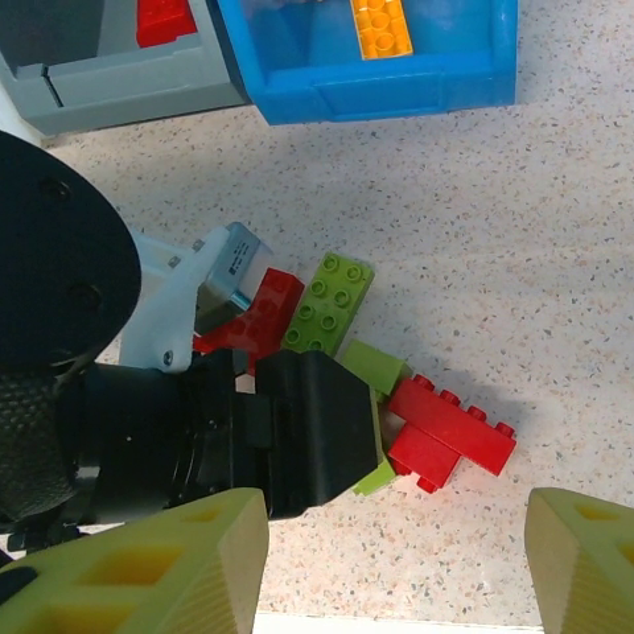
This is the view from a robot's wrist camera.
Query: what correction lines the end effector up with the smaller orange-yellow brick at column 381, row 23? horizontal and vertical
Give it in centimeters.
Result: 0.7 left, 9.8 up
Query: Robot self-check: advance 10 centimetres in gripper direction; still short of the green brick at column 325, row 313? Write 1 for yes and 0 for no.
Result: 1
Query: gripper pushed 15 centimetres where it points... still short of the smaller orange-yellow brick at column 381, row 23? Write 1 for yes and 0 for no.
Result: 1
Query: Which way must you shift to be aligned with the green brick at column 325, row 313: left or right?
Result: left
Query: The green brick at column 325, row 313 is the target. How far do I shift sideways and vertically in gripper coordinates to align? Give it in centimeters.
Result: 3.9 left, 5.8 down
